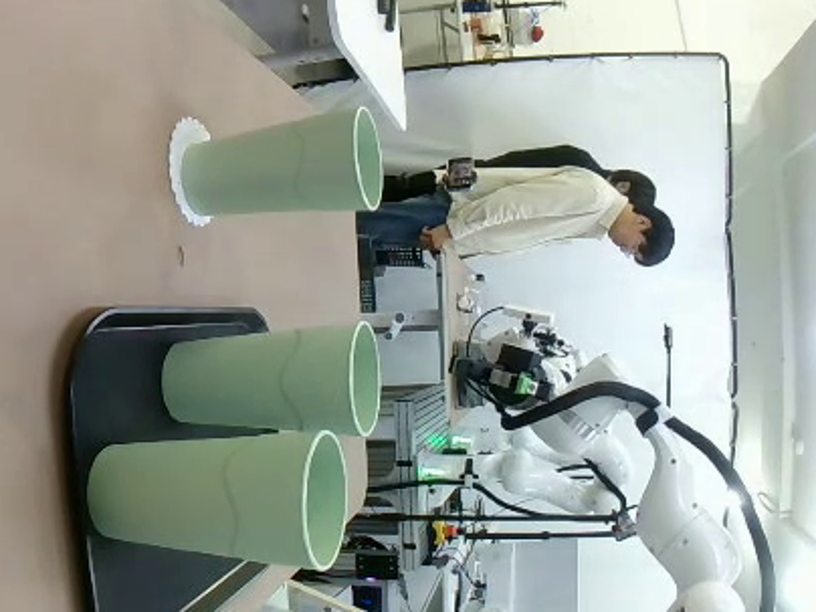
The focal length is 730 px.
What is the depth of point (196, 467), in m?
0.432
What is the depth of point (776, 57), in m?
3.430
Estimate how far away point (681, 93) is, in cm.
308.5
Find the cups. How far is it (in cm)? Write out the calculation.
Pixel: (267, 380)
Edge pixels: (162, 378), (380, 378)
Size in pixels = 380 − 162 = 218 px
True size ≈ 16.8 cm
Distance = focal length × true size ÷ size in pixels = 730 × 16.8 ÷ 218 = 56.3 cm
